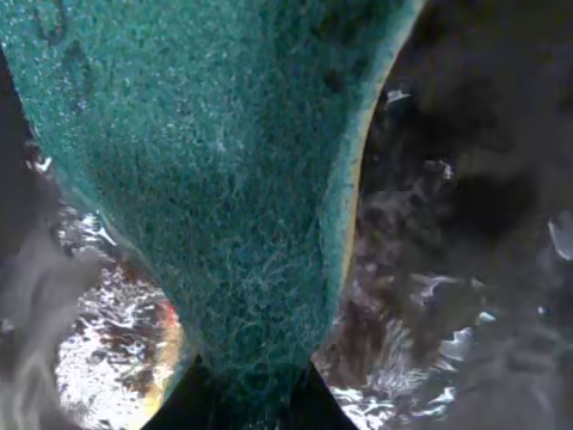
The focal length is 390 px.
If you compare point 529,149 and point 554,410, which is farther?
point 554,410

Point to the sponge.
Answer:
(215, 179)

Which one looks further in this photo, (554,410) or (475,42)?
(554,410)

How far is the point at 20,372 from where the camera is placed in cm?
9.5

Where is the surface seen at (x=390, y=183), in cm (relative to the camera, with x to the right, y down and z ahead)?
(2.2, -0.7, 8.7)

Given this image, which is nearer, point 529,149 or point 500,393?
point 529,149

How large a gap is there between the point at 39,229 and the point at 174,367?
0.154 ft

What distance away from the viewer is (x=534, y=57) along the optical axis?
7.9 centimetres

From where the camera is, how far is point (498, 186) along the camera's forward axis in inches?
3.34

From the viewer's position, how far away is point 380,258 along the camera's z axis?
0.092 meters

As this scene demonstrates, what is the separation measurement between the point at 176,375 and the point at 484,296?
7.8 cm

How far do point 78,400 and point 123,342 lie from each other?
24mm

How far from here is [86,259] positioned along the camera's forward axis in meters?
0.087

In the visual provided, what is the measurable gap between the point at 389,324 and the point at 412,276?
13 millimetres

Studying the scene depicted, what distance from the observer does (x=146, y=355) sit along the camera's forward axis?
0.094 meters

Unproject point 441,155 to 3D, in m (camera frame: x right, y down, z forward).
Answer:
(0.032, -0.013, 0.085)

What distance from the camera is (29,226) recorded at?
8.5 cm

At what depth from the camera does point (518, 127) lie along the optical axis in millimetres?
82
